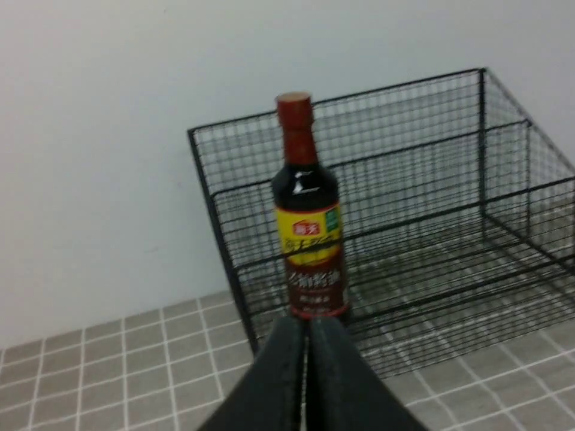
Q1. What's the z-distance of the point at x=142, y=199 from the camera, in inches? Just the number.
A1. 25.2

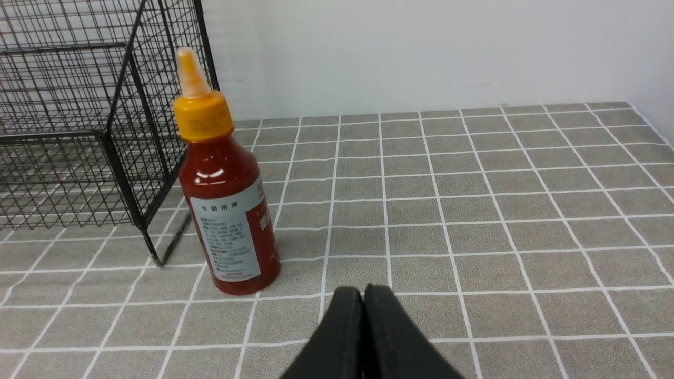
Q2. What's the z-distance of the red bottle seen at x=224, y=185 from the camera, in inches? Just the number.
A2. 12.0

